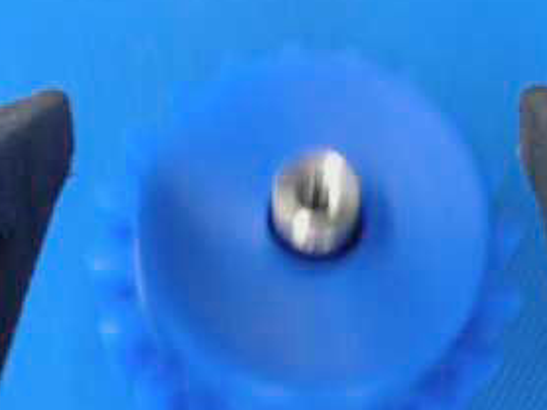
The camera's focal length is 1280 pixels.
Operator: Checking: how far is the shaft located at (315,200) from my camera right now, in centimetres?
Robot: About 17.3 cm
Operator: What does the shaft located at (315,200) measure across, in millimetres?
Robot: About 12 mm
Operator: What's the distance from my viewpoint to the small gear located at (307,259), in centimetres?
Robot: About 17.4 cm
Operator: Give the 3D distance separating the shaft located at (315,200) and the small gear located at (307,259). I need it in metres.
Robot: About 0.008 m
